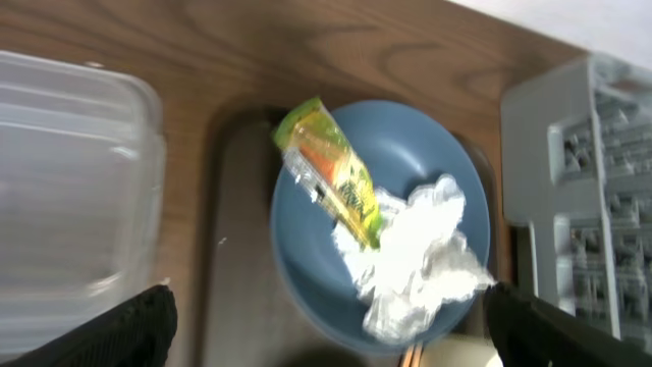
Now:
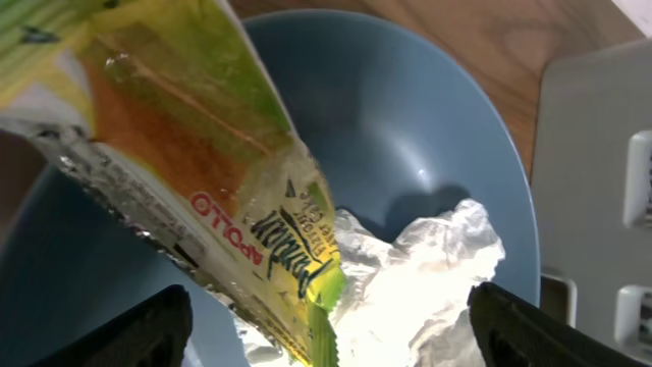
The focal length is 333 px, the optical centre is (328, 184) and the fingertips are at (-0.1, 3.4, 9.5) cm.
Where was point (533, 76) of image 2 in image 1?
[493, 103]
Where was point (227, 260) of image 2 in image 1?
[333, 197]
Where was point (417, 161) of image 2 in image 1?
[414, 161]
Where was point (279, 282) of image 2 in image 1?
[352, 214]
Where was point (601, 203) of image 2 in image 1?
[540, 171]
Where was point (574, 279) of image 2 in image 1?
[531, 219]
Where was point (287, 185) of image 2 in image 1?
[351, 169]
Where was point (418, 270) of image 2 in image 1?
[420, 211]
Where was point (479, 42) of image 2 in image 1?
[450, 91]
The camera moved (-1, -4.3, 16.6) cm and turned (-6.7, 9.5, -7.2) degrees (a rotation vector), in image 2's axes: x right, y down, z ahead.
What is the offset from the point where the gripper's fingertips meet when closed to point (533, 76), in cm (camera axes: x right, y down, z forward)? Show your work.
In image 1: (493, 103)
Lens distortion: small
With the camera's turn undone = (493, 103) rotated by (6.7, -9.5, 7.2) degrees = (444, 85)
Disparity in x = 444 − 533 = -89 px
Pixels from centre = 444 − 328 = 116 px
Depth = (focal length × move right − pixels from centre × move ahead) ÷ disparity = (333 × (-1) − 116 × 16.6) ÷ (-89) = (-333 − 1925.6) ÷ (-89) = -2258.6 ÷ (-89) = 25.4 cm
Right of the camera ≈ 15.8 cm
Down from the camera ≈ -8.3 cm
From the fingertips = (right, down, depth) − fingertips = (15.8, -8.3, 25.4) − (-0.1, 3.4, 9.5) = (15.9, -11.7, 15.9) cm
Between the fingers? no
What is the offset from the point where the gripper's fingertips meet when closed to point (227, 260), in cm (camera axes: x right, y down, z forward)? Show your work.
In image 1: (333, 197)
Lens distortion: small
With the camera's turn undone = (333, 197) rotated by (6.7, -9.5, 7.2) degrees = (278, 155)
Disparity in y = 155 − 260 = -105 px
Pixels from centre = 155 − 184 = -29 px
Depth = (focal length × move down − pixels from centre × move ahead) ÷ disparity = (333 × (-4.3) − (-29) × 16.6) ÷ (-105) = (-1431.9 − (-481.4)) ÷ (-105) = -950.5 ÷ (-105) = 9.1 cm
Right of the camera = (x − centre x) × depth ÷ focal length = (227 − 328) × 9.1 ÷ 333 = -2.8 cm
Down from the camera = (y − centre y) × depth ÷ focal length = (260 − 184) × 9.1 ÷ 333 = 2.1 cm
From the fingertips = (right, down, depth) − fingertips = (-2.8, 2.1, 9.1) − (-0.1, 3.4, 9.5) = (-2.7, -1.3, -0.4) cm
Between the fingers? maybe
